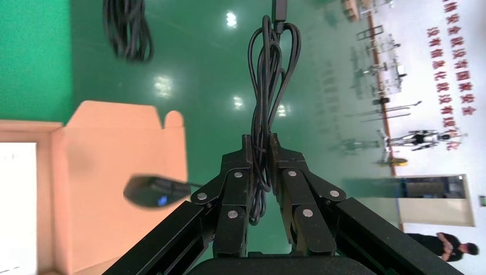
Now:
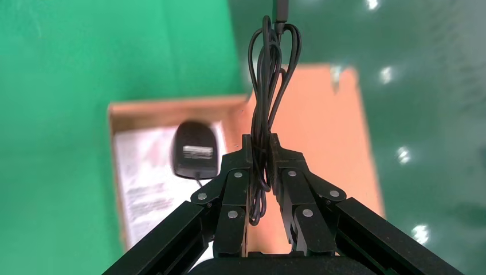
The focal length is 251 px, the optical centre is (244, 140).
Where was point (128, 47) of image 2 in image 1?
out of view
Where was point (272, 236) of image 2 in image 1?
[67, 250]
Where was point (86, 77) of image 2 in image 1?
out of view
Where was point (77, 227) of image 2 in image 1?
out of view
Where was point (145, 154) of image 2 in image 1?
out of view
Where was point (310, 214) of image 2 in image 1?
on the gripper
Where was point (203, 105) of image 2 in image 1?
[10, 126]
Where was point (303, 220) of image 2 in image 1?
on the gripper
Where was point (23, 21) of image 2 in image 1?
out of view
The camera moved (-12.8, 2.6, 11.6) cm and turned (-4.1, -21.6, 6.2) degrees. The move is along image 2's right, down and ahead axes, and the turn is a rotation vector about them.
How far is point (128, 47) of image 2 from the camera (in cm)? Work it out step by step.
In image 1: out of view, so can't triangulate
Depth by eye ~ 33.6 cm
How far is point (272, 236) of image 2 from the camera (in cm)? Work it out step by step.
In image 1: (67, 250)
Lens distortion: small
Corrected for the turn = (67, 250) rotated by (4.1, 21.6, -6.2) degrees = (195, 225)
Disparity in x = 195 - 272 = -77 px
Pixels from centre = 195 - 244 = -49 px
Depth = (focal length * move right - pixels from centre * move ahead) / disparity = (251 * (-12.8) - (-49) * 11.6) / (-77) = (-3212.8 - (-568.4)) / (-77) = -2644.4 / (-77) = 34.3 cm
